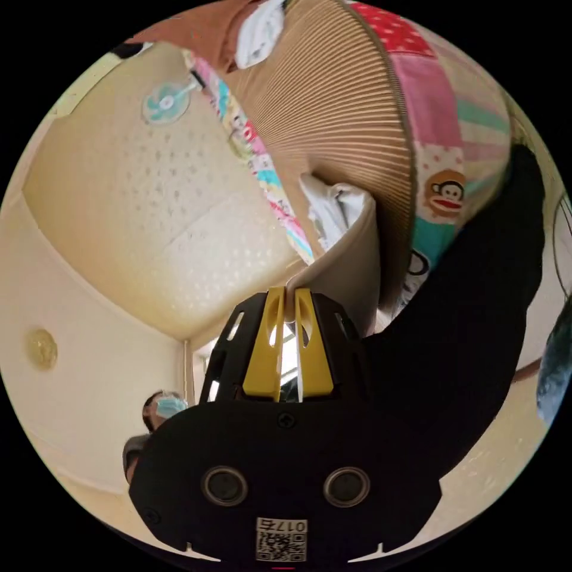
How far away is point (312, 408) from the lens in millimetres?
48

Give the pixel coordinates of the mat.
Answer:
(333,108)

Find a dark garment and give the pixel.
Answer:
(470, 322)

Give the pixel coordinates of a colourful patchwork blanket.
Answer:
(453,137)

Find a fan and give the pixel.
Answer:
[165,102]

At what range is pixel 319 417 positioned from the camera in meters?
0.04

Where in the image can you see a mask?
(161, 411)
